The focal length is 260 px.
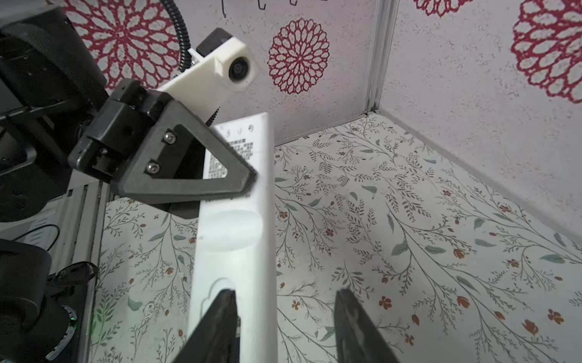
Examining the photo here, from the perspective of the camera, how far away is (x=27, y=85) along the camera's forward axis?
0.541ft

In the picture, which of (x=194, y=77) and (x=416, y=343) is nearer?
(x=194, y=77)

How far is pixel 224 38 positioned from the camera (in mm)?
207

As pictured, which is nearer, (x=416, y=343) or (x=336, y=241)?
(x=416, y=343)

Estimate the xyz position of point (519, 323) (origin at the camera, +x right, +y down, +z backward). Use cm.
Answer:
(29.3, 16.9, -35.4)

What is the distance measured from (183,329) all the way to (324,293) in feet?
0.648

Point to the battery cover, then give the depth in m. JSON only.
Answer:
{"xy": [233, 235], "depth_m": 0.150}

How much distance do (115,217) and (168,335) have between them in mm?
262

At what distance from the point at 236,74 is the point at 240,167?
97mm

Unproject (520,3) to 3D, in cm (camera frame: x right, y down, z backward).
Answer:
(38.3, -28.0, -41.3)

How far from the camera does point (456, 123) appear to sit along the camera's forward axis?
585 mm

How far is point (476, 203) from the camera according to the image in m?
0.491

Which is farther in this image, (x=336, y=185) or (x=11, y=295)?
(x=336, y=185)

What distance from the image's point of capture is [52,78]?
0.169 meters

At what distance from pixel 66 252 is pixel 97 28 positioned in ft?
1.207

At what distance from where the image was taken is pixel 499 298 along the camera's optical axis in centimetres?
37.7

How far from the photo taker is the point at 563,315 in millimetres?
360

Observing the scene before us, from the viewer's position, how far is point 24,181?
0.191m
